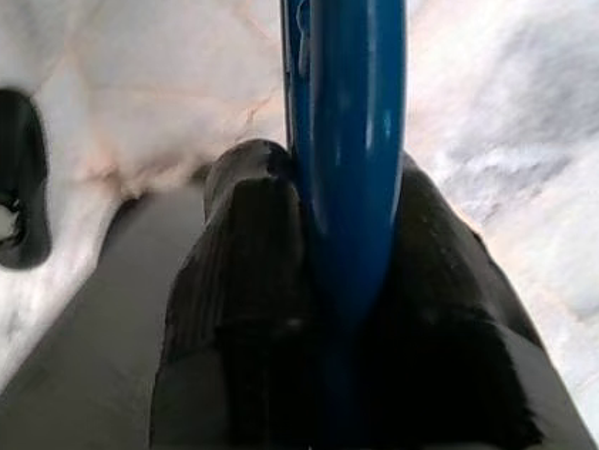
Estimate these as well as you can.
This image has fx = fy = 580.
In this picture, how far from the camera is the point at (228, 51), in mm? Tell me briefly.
About 573 mm from the camera.
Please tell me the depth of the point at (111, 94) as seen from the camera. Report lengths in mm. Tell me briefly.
About 573 mm from the camera.
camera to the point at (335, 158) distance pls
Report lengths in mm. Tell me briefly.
59 mm.
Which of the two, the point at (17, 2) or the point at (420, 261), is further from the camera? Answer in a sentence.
That would be the point at (17, 2).
